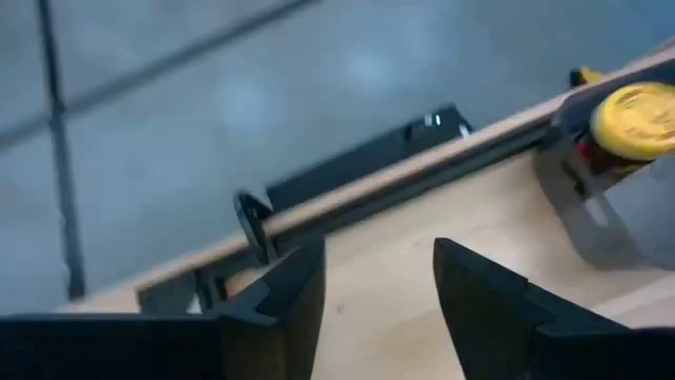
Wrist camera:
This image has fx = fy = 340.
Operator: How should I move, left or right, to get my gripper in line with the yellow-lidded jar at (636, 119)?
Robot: right
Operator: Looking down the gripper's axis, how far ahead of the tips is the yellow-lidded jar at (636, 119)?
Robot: around 116 millimetres
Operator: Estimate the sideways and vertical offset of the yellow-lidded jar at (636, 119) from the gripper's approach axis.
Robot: right by 172 millimetres; up by 27 millimetres
